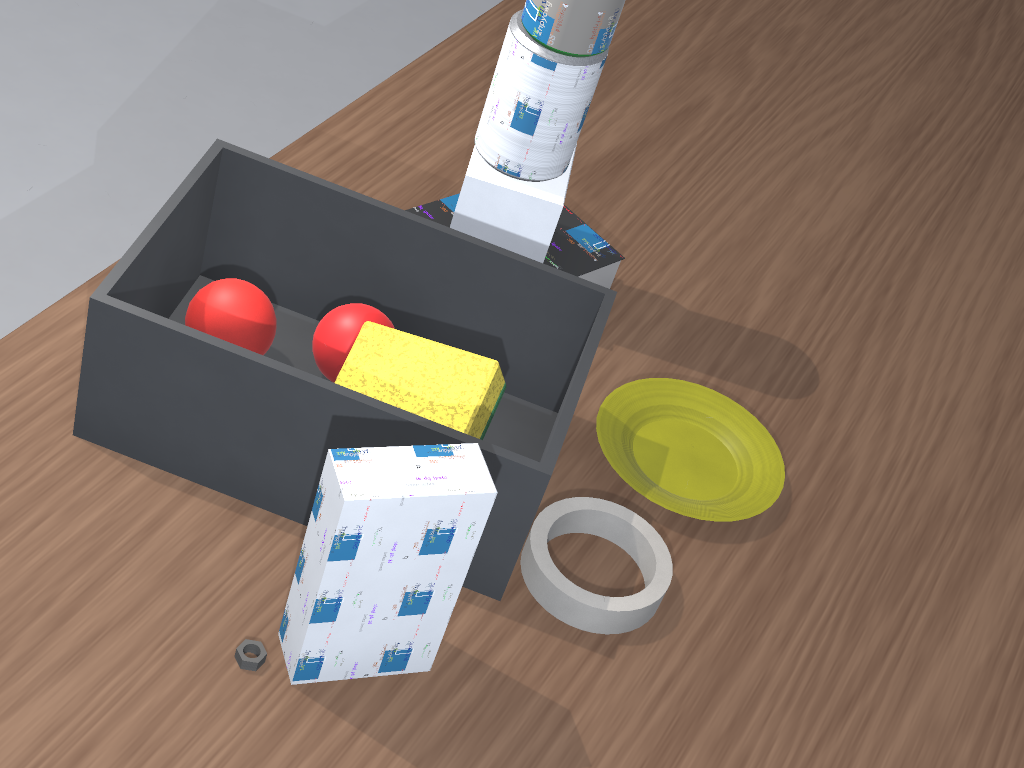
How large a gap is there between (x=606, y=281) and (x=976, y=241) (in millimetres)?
433

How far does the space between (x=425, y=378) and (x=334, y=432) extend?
8.9 centimetres

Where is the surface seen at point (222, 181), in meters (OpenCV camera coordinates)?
(-0.205, -0.143, 1.147)

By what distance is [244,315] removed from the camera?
1100 millimetres

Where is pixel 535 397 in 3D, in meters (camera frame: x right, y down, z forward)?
(0.017, 0.010, 1.194)

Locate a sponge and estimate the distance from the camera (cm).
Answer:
(424, 378), 106.2 cm

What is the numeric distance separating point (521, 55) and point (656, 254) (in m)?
0.296

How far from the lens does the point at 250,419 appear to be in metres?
1.010

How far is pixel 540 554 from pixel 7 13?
184.2cm

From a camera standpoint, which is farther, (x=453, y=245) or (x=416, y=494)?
(x=453, y=245)

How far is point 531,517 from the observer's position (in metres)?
1.000

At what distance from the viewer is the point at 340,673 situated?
0.968m

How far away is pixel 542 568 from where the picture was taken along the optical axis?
3.447ft

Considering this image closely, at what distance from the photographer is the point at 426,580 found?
0.928m

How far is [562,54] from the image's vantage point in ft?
3.718

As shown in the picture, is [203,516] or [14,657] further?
[203,516]

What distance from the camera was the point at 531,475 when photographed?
97.9 centimetres

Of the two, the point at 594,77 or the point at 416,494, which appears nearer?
the point at 416,494
